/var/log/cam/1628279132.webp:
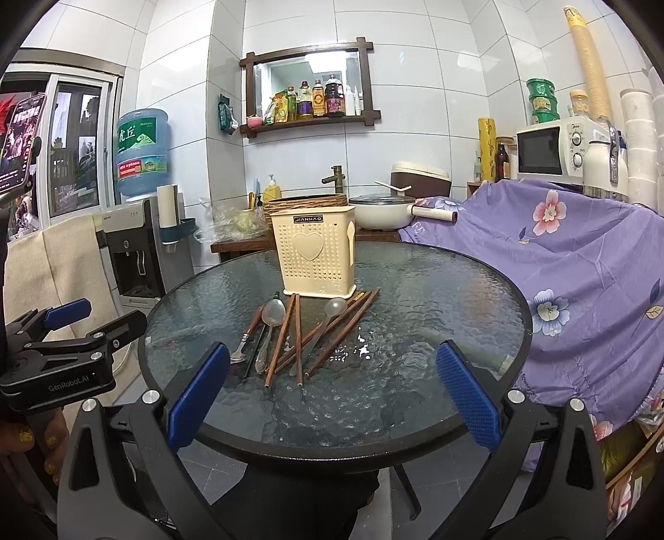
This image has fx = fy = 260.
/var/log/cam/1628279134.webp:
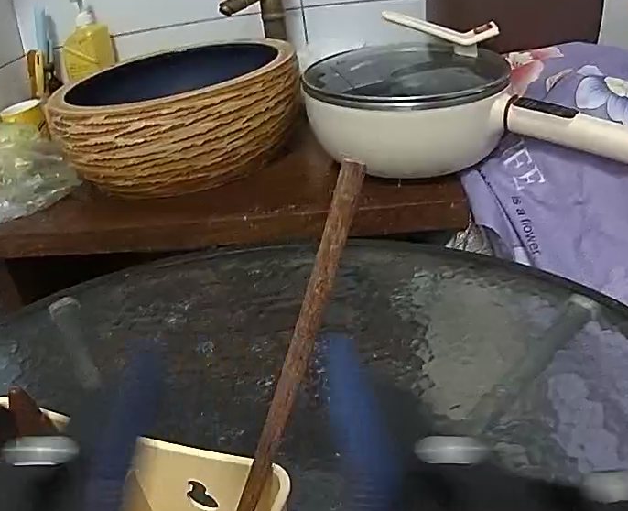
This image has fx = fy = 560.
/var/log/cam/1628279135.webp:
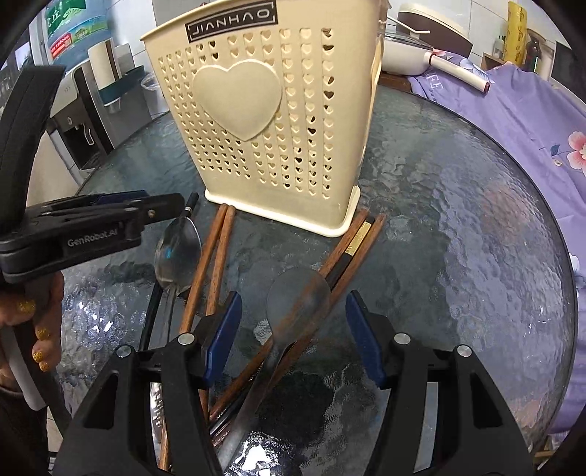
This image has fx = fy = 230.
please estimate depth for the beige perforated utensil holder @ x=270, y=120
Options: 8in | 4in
4in
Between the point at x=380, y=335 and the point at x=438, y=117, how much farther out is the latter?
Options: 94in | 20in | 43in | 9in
9in
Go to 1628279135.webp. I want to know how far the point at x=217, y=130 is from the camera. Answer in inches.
5in
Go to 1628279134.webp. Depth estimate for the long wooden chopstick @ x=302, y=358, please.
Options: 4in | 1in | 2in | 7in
7in
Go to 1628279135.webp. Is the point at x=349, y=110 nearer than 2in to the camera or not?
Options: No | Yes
No
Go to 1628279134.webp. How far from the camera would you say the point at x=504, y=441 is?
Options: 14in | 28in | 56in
14in
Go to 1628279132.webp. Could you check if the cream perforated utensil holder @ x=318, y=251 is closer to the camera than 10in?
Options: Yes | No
No
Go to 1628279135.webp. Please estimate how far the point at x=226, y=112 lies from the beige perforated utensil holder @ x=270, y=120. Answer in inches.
1in
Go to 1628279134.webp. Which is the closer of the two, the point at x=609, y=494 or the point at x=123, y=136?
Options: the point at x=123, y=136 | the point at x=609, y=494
the point at x=609, y=494
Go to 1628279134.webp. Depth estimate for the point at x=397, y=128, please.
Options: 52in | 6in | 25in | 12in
25in
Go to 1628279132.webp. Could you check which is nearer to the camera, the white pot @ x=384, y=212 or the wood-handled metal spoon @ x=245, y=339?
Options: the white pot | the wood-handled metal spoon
the wood-handled metal spoon
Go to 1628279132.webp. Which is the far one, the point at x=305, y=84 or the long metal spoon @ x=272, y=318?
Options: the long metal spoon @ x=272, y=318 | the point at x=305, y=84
the point at x=305, y=84
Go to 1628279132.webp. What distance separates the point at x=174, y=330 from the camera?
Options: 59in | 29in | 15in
15in
